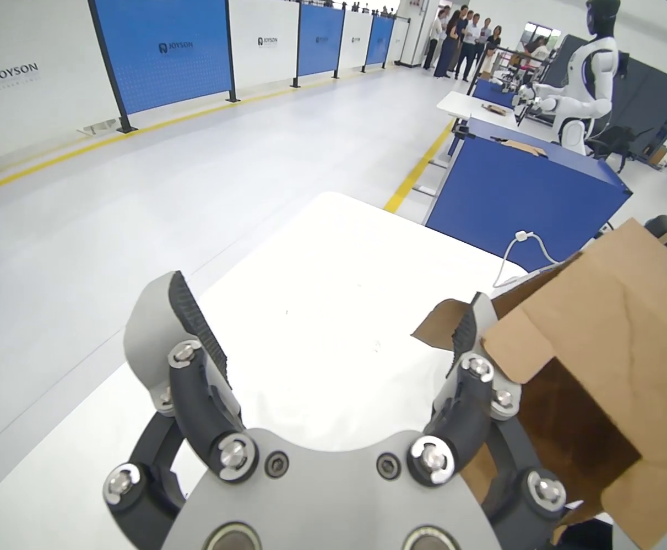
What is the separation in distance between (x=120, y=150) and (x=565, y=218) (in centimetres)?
300.6

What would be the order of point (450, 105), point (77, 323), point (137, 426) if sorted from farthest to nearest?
1. point (450, 105)
2. point (77, 323)
3. point (137, 426)

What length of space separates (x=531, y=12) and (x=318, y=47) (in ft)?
15.665

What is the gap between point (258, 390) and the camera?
36.9cm

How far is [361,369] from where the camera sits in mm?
414

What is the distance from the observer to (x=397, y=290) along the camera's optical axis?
540mm

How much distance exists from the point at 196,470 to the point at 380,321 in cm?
34.8

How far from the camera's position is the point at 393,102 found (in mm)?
4209

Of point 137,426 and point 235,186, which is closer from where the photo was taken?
point 137,426

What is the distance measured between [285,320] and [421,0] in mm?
8303

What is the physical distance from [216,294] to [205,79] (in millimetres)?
3425

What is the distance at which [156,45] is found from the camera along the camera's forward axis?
2.220 m

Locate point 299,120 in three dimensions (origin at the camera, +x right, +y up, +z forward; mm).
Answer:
(-396, 1825, 3101)

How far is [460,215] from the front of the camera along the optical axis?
1.144 m

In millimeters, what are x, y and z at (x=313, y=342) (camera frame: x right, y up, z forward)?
(-33, -112, 436)

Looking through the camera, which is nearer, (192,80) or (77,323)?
(77,323)

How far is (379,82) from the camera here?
5.154 m

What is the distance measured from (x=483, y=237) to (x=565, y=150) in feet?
1.670

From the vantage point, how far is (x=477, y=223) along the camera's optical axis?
44.47 inches

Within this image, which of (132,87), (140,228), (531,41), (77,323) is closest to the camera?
(77,323)

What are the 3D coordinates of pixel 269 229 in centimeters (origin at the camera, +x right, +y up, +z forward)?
(-41.5, 29.4, 170.2)

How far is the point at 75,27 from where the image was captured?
165.1 centimetres

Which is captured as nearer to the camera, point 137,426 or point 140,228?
point 137,426
